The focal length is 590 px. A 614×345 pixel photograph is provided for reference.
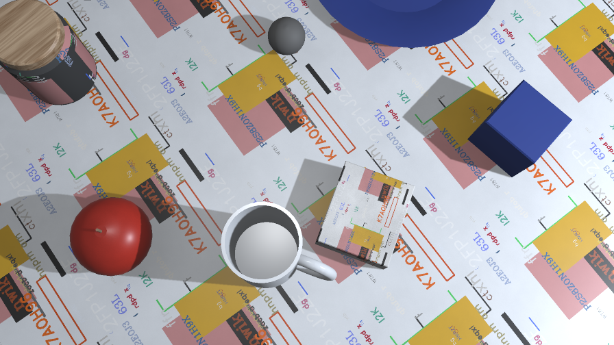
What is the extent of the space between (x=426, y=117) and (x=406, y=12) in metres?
0.122

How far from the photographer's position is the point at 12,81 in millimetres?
623

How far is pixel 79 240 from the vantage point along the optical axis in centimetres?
52.4

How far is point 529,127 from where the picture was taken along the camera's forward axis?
1.851ft

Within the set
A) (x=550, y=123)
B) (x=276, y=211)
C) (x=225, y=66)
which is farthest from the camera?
(x=225, y=66)

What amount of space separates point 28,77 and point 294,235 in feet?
0.940

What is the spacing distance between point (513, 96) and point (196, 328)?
0.382m

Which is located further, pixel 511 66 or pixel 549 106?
pixel 511 66

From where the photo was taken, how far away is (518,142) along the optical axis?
0.560m

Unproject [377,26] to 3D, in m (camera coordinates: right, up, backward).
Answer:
(0.076, 0.159, -0.638)

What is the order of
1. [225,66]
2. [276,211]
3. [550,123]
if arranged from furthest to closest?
[225,66]
[550,123]
[276,211]

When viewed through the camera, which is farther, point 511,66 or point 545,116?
point 511,66

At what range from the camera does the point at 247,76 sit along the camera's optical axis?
633 mm

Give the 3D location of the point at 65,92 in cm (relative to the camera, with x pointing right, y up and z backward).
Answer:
(-24.1, 8.0, -58.7)

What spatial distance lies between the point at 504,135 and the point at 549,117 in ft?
0.160

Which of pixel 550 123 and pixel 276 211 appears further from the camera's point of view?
pixel 550 123

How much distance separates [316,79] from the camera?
63.4cm

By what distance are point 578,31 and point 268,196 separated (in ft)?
1.283

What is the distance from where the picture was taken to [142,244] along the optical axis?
1.768 ft

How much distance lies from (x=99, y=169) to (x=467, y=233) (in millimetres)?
383

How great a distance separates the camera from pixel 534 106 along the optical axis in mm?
569

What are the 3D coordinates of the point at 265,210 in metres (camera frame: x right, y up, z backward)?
(-0.037, -0.034, -0.525)

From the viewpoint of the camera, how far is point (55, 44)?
527mm
